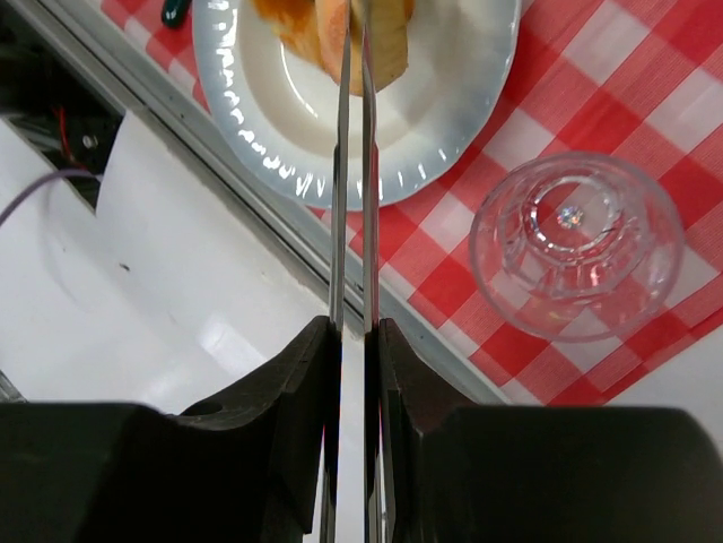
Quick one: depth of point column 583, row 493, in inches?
1.2in.
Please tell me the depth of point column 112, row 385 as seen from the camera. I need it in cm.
52.8cm.
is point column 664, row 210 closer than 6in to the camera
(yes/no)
No.
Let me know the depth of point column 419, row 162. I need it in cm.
25.9cm.
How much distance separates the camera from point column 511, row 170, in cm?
26.5cm.
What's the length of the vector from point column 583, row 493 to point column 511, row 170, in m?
0.256m.
